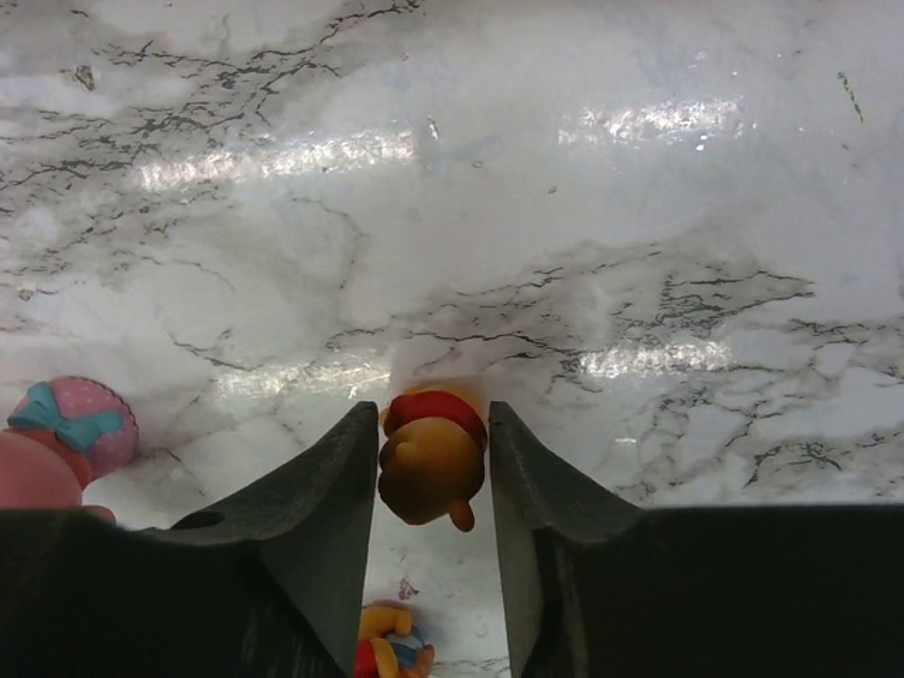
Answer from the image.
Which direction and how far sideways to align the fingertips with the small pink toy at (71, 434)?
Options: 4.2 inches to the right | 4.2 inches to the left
4.2 inches to the left

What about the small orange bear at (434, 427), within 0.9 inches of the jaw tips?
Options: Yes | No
Yes

